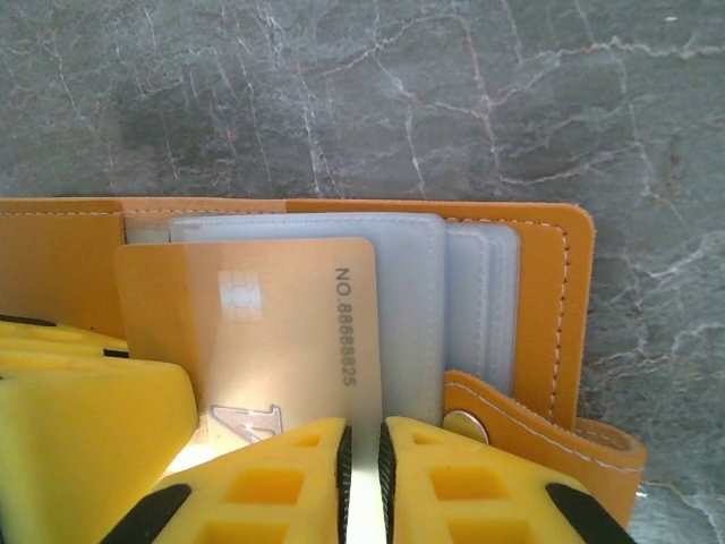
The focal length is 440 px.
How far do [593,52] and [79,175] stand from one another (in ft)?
0.399

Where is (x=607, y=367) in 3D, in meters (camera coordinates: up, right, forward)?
(-0.018, 0.045, 0.081)

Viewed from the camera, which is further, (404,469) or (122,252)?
(122,252)

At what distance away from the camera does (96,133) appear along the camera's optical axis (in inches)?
4.36

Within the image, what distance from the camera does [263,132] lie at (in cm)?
9.5

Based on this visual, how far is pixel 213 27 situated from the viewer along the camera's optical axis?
0.308 ft

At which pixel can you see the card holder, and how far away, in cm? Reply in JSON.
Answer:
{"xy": [555, 295], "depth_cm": 7.5}

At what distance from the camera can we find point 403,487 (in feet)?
0.210

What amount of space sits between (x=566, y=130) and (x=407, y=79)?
0.030 meters

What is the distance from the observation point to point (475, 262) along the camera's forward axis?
78mm

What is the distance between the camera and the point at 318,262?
0.083 m

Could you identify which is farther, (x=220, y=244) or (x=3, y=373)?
(x=220, y=244)

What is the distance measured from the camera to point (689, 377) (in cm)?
7.7

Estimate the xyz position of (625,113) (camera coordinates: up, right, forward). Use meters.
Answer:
(0.025, 0.043, 0.072)

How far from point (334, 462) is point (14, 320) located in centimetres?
9.3

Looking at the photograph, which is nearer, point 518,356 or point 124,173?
point 518,356

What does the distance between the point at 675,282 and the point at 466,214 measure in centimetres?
3.7

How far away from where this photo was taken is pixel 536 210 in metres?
0.075
